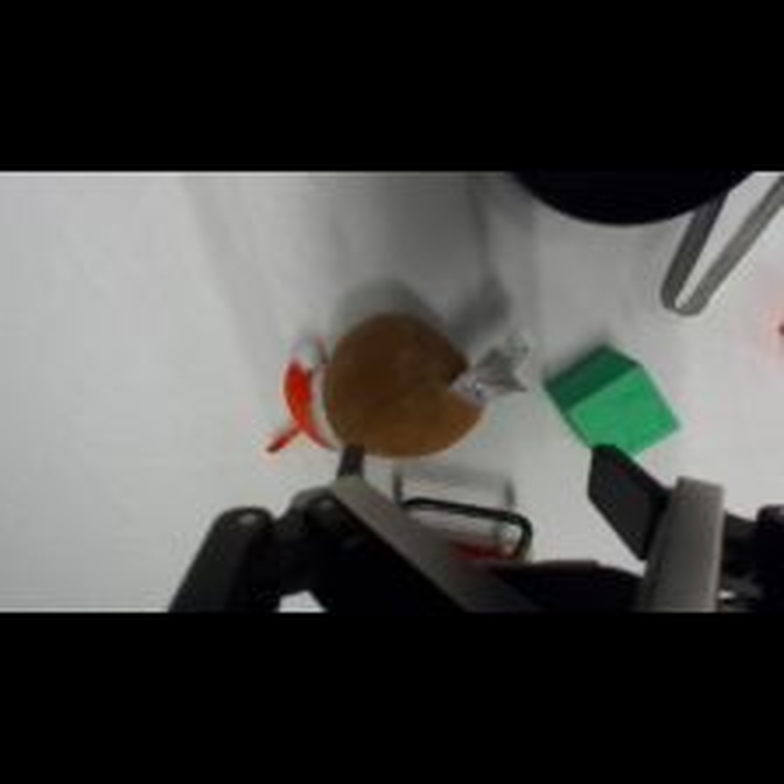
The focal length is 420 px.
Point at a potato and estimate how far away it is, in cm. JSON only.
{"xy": [400, 383], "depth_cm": 25.5}
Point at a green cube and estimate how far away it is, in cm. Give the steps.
Position in the image: (610, 397)
Endpoints: (580, 357), (642, 451)
Apparent size = √((642 − 580)² + (451 − 357)²) = 113 px
Actual size ≈ 7.8 cm
Depth = focal length × actual size / apparent size = 420 × 7.8 / 113 = 29.0 cm
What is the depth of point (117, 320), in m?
0.320
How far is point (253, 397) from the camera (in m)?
0.339
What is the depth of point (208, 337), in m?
0.323
